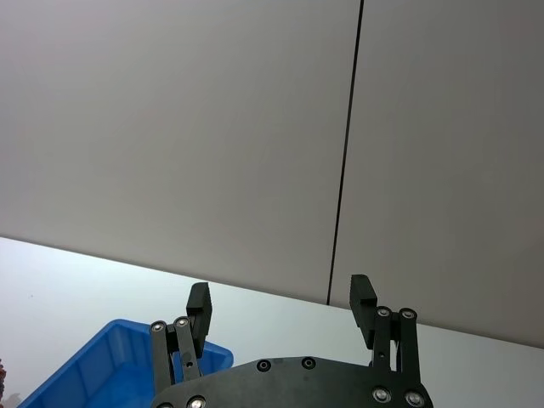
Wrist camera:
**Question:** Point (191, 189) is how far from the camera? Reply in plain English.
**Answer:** 58.8cm.

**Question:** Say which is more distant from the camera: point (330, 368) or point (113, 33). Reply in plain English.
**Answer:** Probably point (113, 33).

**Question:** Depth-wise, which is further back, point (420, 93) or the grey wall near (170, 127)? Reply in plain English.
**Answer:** Looks like the grey wall near (170, 127).

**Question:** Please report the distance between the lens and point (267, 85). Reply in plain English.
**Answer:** About 48.7cm.

